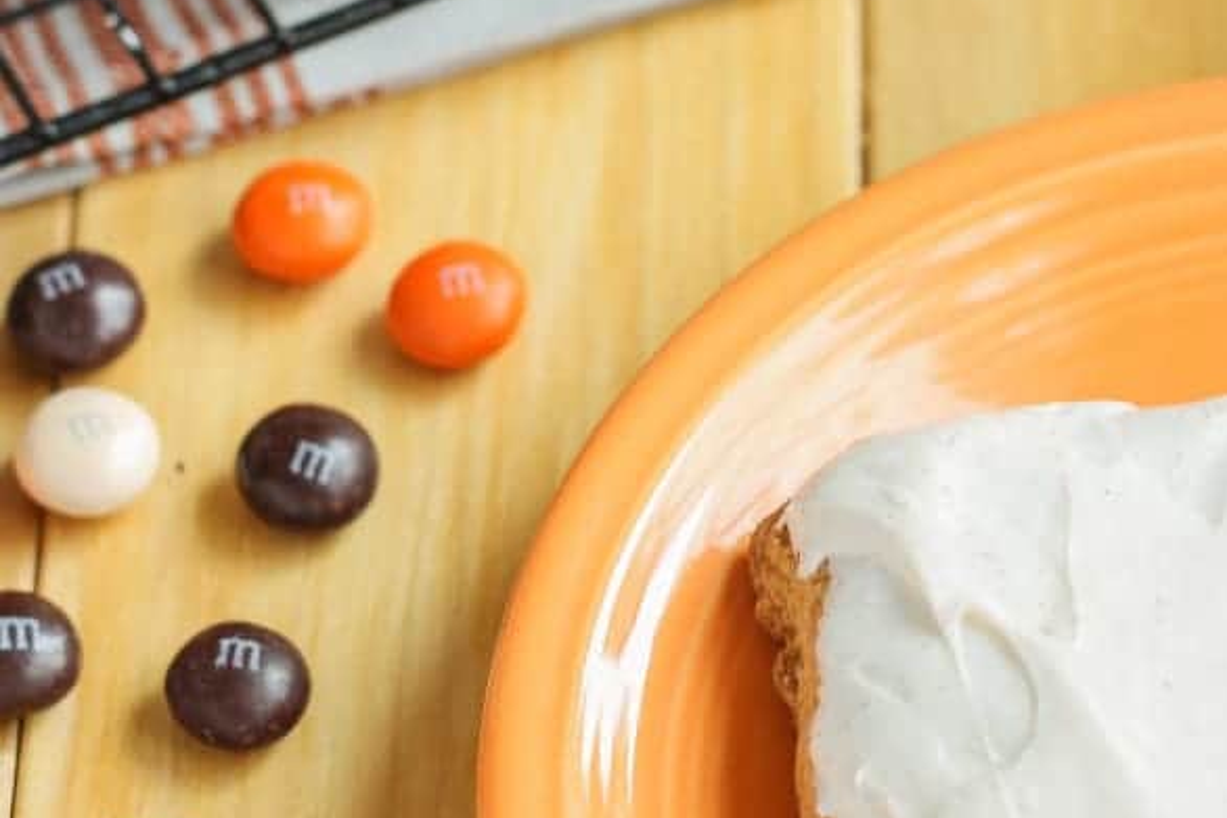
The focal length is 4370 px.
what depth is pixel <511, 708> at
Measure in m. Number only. 0.374
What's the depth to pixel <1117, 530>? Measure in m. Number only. 0.372
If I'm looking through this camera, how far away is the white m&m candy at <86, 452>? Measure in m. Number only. 0.409
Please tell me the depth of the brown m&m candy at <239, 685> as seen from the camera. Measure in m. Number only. 0.394
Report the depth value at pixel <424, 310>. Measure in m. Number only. 0.422
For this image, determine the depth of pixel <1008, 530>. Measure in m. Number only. 0.373
